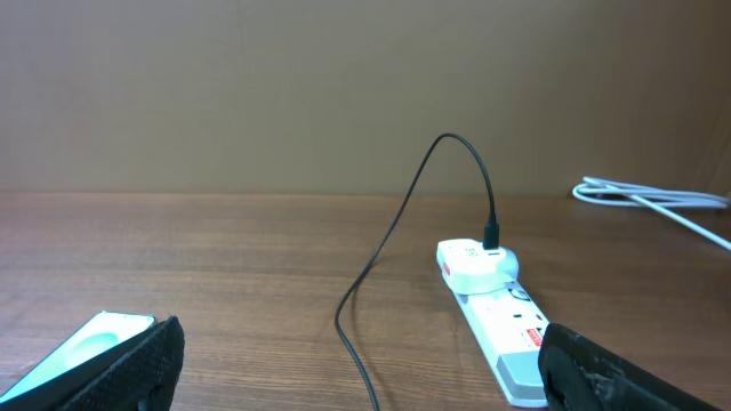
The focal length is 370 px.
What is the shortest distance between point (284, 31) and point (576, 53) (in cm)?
43.0

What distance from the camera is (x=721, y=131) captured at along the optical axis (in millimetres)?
575

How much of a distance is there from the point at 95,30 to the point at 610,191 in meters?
0.85

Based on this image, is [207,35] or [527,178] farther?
[527,178]

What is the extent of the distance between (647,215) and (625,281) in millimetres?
213

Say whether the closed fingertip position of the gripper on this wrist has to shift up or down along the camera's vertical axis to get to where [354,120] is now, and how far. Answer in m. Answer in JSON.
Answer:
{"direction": "up", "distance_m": 0.171}

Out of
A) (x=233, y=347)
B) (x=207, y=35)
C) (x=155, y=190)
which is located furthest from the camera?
(x=155, y=190)

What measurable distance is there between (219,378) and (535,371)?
0.25 meters

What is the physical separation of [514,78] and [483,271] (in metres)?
0.35

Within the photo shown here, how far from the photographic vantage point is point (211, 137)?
62.7 centimetres

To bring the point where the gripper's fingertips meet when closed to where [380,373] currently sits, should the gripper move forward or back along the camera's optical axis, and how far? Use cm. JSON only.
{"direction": "forward", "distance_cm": 21.5}

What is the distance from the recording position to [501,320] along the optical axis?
330 millimetres

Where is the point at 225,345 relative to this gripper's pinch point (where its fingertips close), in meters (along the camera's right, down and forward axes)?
(-0.126, 0.096, 0.246)

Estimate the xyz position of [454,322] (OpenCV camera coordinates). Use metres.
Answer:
(0.090, 0.116, 0.363)

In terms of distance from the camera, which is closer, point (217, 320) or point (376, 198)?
point (217, 320)

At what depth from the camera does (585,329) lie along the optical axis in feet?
1.15

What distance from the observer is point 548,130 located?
59.2 centimetres

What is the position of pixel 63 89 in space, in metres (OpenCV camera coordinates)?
(-0.493, -0.189, 0.606)

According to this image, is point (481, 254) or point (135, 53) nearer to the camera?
point (481, 254)

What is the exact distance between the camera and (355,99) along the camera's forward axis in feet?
1.93

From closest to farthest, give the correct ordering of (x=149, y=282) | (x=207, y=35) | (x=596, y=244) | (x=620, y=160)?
(x=149, y=282) < (x=596, y=244) < (x=207, y=35) < (x=620, y=160)

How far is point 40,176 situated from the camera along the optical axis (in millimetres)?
676

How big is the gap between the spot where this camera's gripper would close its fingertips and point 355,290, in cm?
32.1

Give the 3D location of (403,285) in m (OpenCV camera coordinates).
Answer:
(0.047, 0.092, 0.417)

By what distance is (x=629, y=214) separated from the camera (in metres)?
0.57

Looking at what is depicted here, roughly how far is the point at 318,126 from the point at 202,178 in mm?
234

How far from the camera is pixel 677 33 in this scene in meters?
0.52
